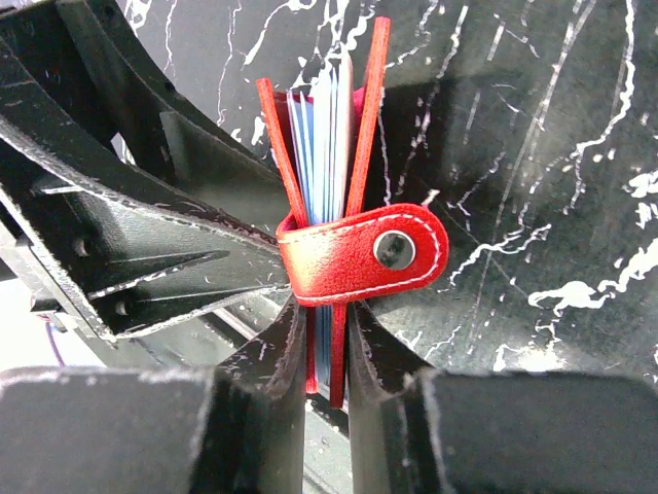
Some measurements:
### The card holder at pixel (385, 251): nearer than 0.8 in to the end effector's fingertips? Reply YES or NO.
NO

